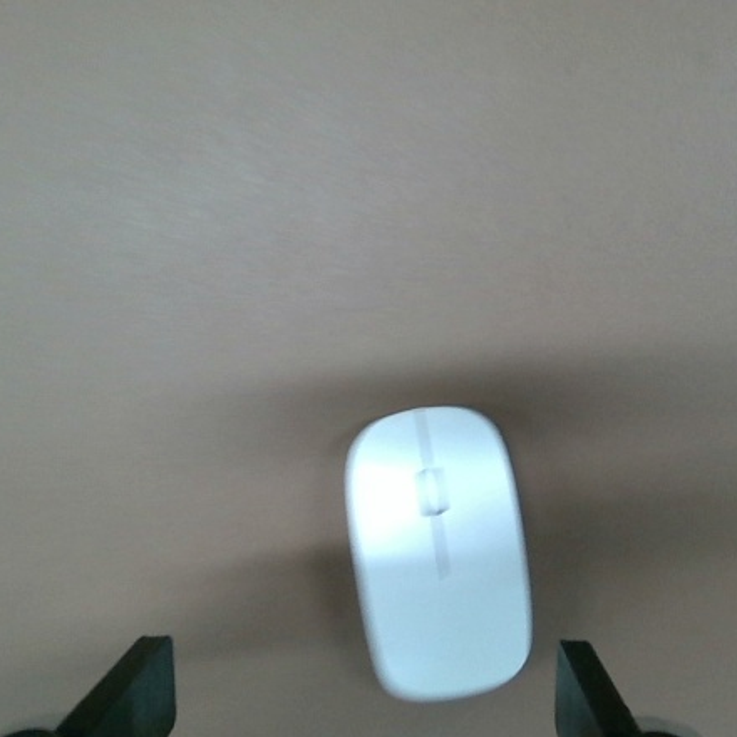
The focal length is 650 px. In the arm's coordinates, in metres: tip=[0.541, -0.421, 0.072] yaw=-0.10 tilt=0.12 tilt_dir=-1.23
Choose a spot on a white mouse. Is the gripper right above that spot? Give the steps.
White mouse: pixel (436, 553)
Where the gripper would land: (367, 568)
Gap right in the image ≈ 0.022 m
Gap up in the image ≈ 0.005 m
Image right, in the arm's axes = (cos(yaw), sin(yaw)) = (cos(-0.10), sin(-0.10)) = (0.995, -0.100)
Image up, in the arm's axes = (-sin(yaw), cos(yaw)) = (0.100, 0.995)
Move = gap right × image right + gap up × image up = 0.022 × (0.995, -0.100) + 0.005 × (0.100, 0.995) = (0.022, 0.003) m
Goal = tip + move = (0.541, -0.421) + (0.022, 0.003) = (0.563, -0.418) m
Length of the move = √(0.022² + 0.003²) = 0.022 m
Lined up (within 0.02 m)? 0.022 ≥ 0.02, so no
